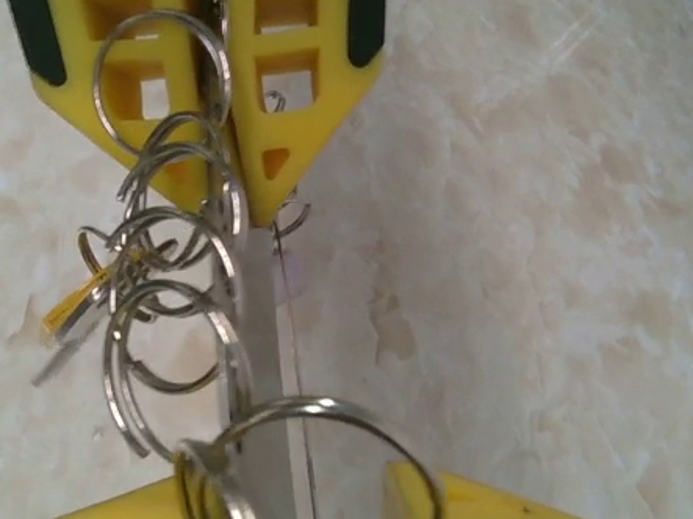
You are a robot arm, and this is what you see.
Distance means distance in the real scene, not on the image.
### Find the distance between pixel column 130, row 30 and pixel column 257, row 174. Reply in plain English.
My estimate is 3.1 cm.

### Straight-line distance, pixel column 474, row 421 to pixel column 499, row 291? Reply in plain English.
Best guess: 9.1 cm.

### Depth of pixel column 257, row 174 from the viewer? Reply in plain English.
10.7 cm.

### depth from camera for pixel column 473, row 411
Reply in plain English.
It's about 35.8 cm away.

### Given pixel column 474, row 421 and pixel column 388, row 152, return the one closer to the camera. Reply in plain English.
It's pixel column 474, row 421.

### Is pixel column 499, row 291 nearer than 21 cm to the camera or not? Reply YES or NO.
NO

